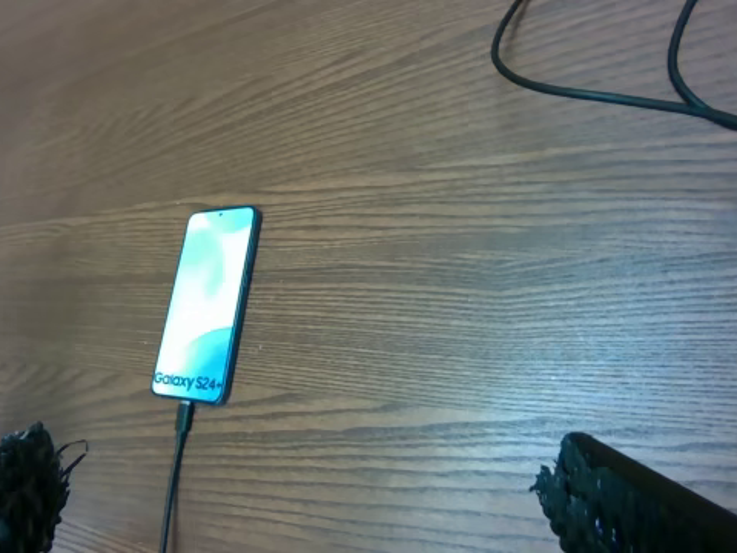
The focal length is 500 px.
What's the distance between the gripper's fingertips and the phone at x=206, y=309?
Answer:
12.3 inches.
